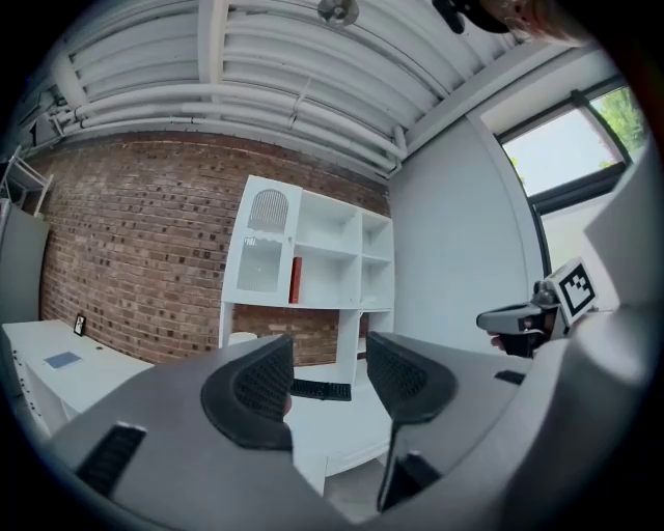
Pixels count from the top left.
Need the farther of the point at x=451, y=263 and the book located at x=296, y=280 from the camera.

the point at x=451, y=263

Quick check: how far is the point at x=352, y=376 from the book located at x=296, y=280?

66.0cm

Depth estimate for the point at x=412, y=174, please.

133.9cm

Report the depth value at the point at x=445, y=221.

103.1cm

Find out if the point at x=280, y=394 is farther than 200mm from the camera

no

